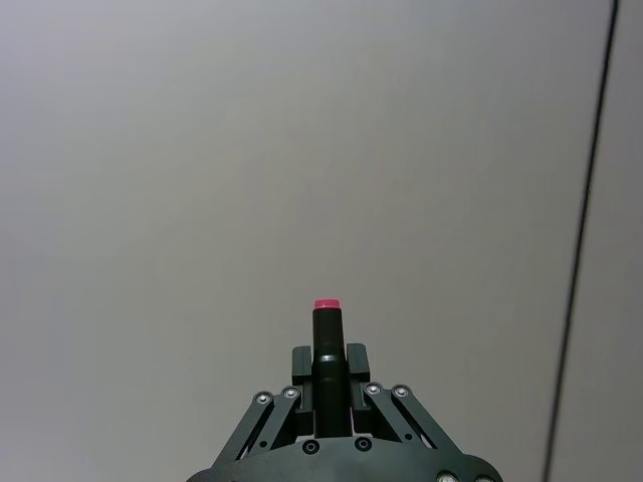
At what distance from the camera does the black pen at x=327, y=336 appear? Approx. 15.2 cm
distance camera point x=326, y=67 Approx. 30.6 cm
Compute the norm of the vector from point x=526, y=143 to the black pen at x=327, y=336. Approx. 21.0 cm
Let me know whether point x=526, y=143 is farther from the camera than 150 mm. Yep
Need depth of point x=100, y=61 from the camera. Approx. 37.0 cm
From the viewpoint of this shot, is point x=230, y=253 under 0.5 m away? Yep
